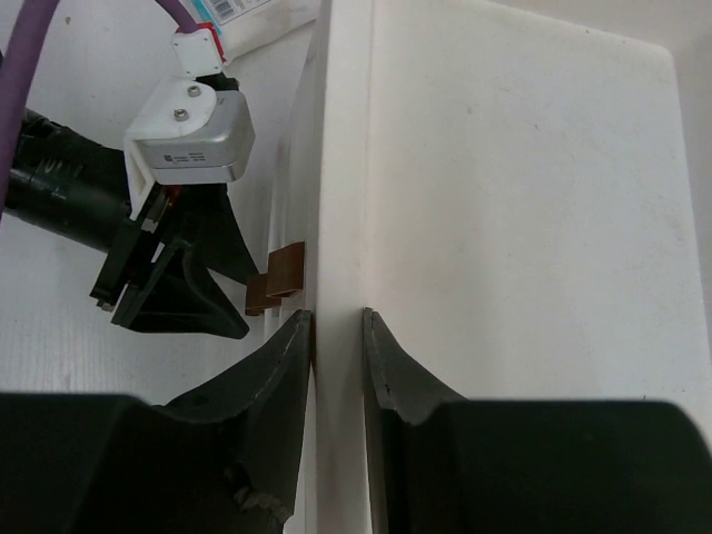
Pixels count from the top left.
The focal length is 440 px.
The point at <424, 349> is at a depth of 16 cm.
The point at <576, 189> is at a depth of 18 cm.
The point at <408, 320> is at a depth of 16 cm.
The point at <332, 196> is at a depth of 14 cm.
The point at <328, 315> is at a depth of 14 cm.
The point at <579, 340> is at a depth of 17 cm.
